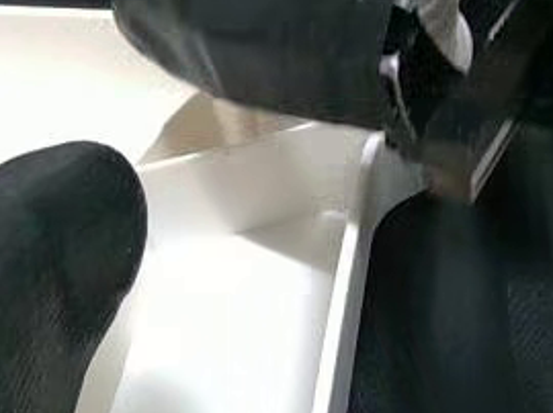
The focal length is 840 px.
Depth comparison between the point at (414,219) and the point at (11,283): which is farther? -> That would be the point at (414,219).
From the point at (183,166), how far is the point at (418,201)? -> Best guess: 63 mm.
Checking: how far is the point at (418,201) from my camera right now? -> I'd say 204 mm.
